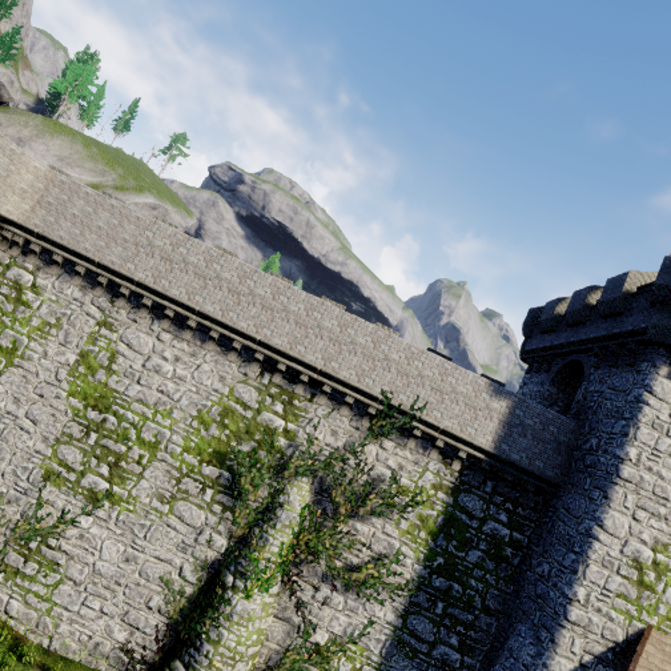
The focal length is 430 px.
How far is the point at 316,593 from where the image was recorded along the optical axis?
643 inches

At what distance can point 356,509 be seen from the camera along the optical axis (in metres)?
16.8

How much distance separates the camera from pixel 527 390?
23040 mm

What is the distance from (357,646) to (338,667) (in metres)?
1.01

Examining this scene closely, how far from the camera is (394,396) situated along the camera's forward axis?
55.4ft

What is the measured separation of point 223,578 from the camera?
15.8 meters

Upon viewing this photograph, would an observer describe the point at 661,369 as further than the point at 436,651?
No

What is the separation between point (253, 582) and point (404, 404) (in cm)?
854

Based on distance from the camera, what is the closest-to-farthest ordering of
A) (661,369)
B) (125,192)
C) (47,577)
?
(661,369) < (47,577) < (125,192)

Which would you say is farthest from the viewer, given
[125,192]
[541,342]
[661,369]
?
[125,192]

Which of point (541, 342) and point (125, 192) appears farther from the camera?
point (125, 192)

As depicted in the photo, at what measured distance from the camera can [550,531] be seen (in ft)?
52.5

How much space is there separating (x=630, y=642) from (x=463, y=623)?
18.0 feet

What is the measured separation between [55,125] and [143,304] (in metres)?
50.2

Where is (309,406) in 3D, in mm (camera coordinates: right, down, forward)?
(-1039, 2888, 17215)

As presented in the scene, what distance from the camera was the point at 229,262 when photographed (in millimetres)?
17347

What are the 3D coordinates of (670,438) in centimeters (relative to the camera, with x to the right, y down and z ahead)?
(1163, 359, 1455)

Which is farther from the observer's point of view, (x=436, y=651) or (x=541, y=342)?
(x=541, y=342)

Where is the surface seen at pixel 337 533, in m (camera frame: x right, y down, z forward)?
(0.08, 7.57, 16.27)

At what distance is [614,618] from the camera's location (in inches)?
541

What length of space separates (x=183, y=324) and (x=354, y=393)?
7.52 metres

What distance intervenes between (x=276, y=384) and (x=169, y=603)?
907cm

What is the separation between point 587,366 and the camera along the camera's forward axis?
1850cm
